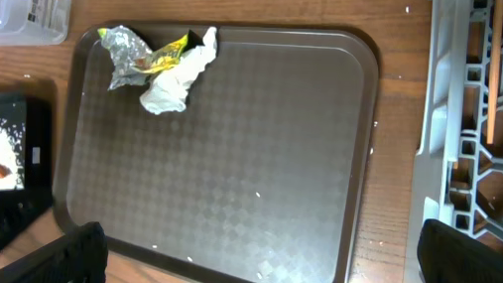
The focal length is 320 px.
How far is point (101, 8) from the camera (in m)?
0.46
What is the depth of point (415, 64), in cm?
32.1
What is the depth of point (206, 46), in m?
0.39
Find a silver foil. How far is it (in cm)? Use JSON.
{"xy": [122, 42], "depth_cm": 42.1}
